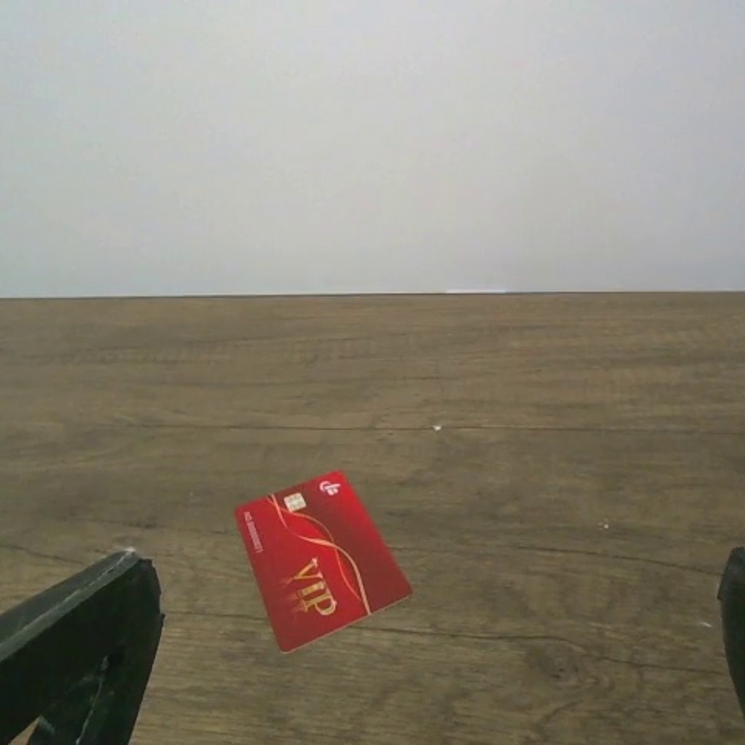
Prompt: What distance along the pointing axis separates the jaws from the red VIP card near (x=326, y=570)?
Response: The red VIP card near (x=326, y=570): 12.1 cm.

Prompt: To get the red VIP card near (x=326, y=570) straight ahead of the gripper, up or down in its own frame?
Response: Shift down.

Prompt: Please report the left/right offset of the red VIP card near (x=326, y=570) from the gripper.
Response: 4.6 cm to the left, roughly.

